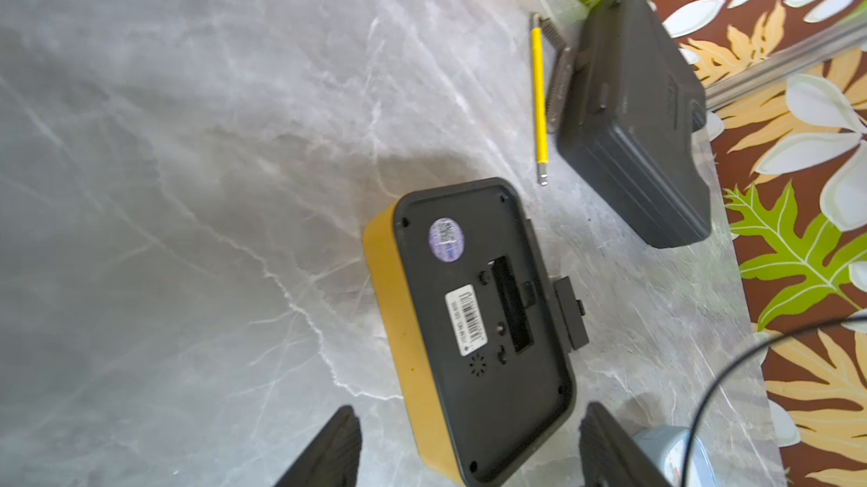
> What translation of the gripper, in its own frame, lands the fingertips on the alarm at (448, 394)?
In gripper coordinates, the offset from the fingertips to the alarm at (448, 394) is 0.4 inches left, 2.6 inches down and 2.5 inches forward.
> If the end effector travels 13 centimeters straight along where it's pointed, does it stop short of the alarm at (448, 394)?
no
